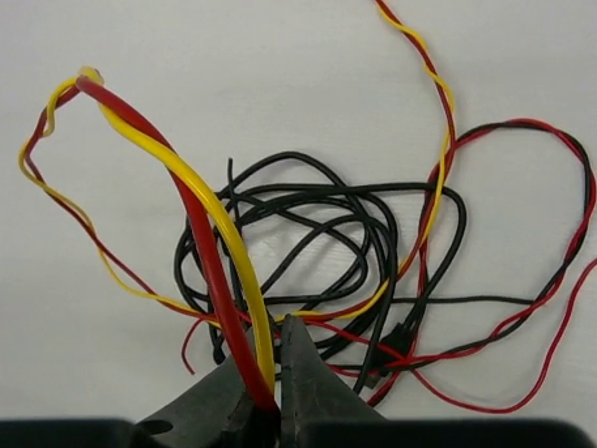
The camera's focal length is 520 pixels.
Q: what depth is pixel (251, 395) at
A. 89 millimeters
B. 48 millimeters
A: A
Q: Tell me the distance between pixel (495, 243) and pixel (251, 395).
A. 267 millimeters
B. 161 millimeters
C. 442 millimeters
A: A
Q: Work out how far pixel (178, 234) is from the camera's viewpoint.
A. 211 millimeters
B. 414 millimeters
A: B
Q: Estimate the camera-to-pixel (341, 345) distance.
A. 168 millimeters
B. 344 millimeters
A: B
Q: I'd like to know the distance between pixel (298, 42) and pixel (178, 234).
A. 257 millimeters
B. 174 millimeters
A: B
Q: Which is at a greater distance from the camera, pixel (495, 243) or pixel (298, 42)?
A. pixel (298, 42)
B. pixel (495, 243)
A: A
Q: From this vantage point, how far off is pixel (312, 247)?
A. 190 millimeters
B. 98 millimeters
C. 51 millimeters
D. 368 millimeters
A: D
